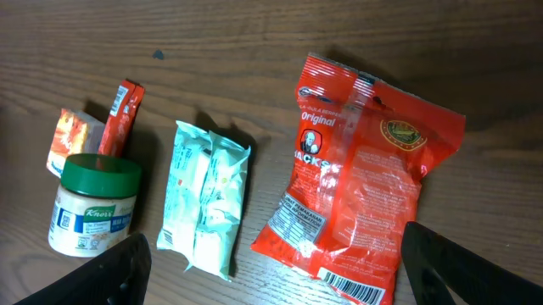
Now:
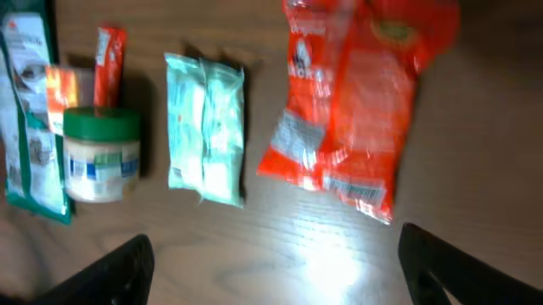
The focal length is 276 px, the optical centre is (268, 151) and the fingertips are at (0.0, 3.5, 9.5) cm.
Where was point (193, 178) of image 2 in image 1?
[183, 244]
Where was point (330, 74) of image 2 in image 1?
[336, 165]
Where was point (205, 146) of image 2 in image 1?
[201, 214]
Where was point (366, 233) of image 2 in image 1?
out of view
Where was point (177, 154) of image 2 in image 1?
[171, 217]
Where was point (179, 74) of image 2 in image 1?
[187, 138]
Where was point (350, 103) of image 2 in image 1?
[354, 198]
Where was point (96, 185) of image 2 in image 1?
[81, 237]
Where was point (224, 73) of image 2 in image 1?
[231, 143]
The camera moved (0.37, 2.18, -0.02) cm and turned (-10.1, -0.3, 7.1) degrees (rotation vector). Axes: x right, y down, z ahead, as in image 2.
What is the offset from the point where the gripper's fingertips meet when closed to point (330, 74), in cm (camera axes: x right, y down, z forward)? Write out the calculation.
In image 1: (336, 165)
Lens distortion: small
Corrected for the turn = (336, 165) rotated by (10.1, 0.3, -7.1) degrees = (336, 108)
Parallax in y = 108 − 74 = 34 px
Pixels from centre = 108 − 151 = -43 px
Depth = (focal length × move down − pixels from centre × move ahead) ÷ parallax = (276 × 2.18 − (-43) × (-0.02)) ÷ 34 = (601.68 − 0.86) ÷ 34 = 600.82 ÷ 34 = 17.7 cm
Right of the camera = (x − centre x) × depth ÷ focal length = (330 − 268) × 17.7 ÷ 276 = 4.0 cm
Down from the camera = (y − centre y) × depth ÷ focal length = (74 − 151) × 17.7 ÷ 276 = -4.9 cm
Offset = (right, down, depth) − fingertips = (4.0, -4.9, 17.7) − (0.0, 3.5, 9.5) = (4.0, -8.4, 8.2) cm
Between the fingers? no
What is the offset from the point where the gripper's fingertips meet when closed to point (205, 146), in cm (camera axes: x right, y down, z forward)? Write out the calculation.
In image 1: (201, 214)
Lens distortion: small
Corrected for the turn = (201, 214) rotated by (10.1, 0.3, -7.1) degrees = (209, 172)
Parallax in y = 172 − 146 = 26 px
Pixels from centre = 172 − 151 = 21 px
Depth = (focal length × move down − pixels from centre × move ahead) ÷ parallax = (276 × 2.18 − 21 × (-0.02)) ÷ 26 = (601.68 − (-0.42)) ÷ 26 = 602.1 ÷ 26 = 23.2 cm
Right of the camera = (x − centre x) × depth ÷ focal length = (205 − 268) × 23.2 ÷ 276 = -5.3 cm
Down from the camera = (y − centre y) × depth ÷ focal length = (146 − 151) × 23.2 ÷ 276 = -0.4 cm
Offset = (right, down, depth) − fingertips = (-5.3, -0.4, 23.2) − (0.0, 3.5, 9.5) = (-5.3, -3.9, 13.7) cm
Between the fingers? no
